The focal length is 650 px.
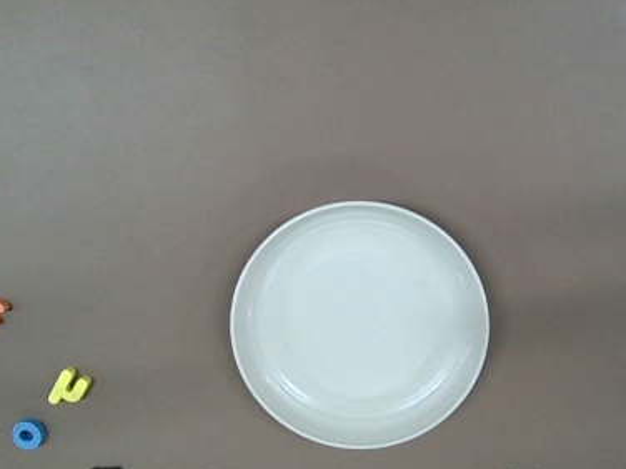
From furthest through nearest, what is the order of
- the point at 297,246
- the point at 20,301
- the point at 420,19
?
1. the point at 20,301
2. the point at 297,246
3. the point at 420,19

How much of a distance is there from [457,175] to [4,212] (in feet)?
1.171

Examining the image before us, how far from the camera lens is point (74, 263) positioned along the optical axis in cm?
53.0

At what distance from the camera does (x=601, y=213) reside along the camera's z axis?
1.576 feet

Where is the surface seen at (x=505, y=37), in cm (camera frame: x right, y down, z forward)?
(14.1, -14.5, 46.6)

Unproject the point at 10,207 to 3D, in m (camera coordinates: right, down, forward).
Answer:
(-0.237, -0.021, 0.527)

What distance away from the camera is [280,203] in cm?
50.5

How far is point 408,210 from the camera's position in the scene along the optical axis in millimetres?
495

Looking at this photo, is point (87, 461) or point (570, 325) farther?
point (87, 461)

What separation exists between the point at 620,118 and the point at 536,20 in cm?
9.6

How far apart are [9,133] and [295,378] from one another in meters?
0.294

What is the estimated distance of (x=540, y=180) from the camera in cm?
48.1

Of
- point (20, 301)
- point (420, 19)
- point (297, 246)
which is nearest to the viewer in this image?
point (420, 19)

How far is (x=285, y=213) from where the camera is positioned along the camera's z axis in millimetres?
506

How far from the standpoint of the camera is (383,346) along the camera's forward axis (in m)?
0.512

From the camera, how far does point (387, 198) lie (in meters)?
0.496

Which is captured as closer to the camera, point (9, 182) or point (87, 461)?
point (9, 182)

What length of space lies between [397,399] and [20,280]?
31.9 cm

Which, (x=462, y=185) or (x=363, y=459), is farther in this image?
(x=363, y=459)

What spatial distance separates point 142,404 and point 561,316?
0.352 metres

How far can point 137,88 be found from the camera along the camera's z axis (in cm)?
50.1

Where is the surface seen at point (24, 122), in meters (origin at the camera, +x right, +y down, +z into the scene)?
(-0.221, -0.086, 0.514)

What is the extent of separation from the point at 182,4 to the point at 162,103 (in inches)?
2.93
